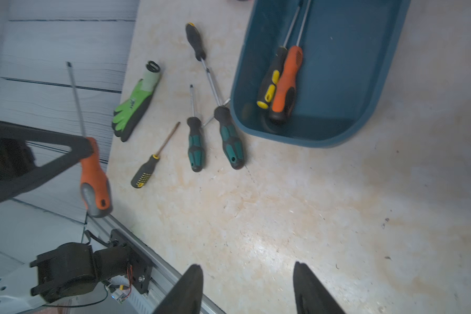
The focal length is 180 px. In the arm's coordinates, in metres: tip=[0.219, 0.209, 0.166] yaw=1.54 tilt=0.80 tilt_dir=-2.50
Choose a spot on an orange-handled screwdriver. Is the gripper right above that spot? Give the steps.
Orange-handled screwdriver: pixel (94, 176)
Going straight down, the gripper lands at: (315, 224)
Error right in the image ≈ -0.184 m
Error up in the image ≈ 0.051 m
Image right, in the arm's axes = (cos(yaw), sin(yaw)) = (cos(1.54), sin(1.54)) = (0.031, 1.000)
Image up, in the arm's axes = (-sin(yaw), cos(yaw)) = (-1.000, 0.031)
Move = error right × image right + error up × image up = -0.184 × (0.031, 1.000) + 0.051 × (-1.000, 0.031) = (-0.057, -0.182) m
Target = tip + move = (0.219, 0.209) + (-0.057, -0.182) = (0.162, 0.027) m
Length of the move = √((-0.057)² + (-0.182)²) = 0.191 m
Lined up (within 0.02 m)? 0.191 ≥ 0.02, so no
